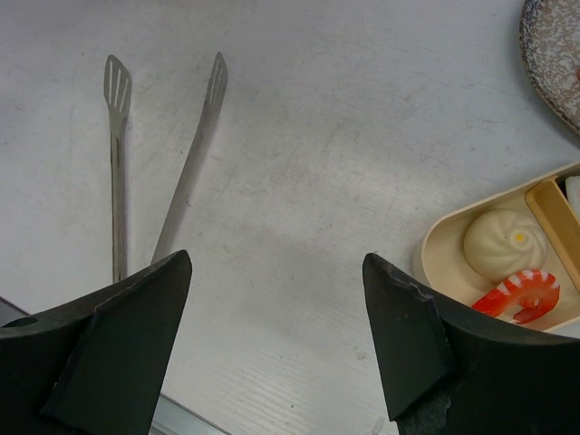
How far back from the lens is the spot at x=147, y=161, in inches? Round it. 14 in
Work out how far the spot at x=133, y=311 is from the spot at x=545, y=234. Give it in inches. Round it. 13 in
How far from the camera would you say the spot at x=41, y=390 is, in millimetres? 62 mm
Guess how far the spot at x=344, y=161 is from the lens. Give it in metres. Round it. 0.34 m
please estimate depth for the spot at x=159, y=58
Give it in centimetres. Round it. 40 cm
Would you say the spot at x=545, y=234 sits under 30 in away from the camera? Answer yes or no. yes
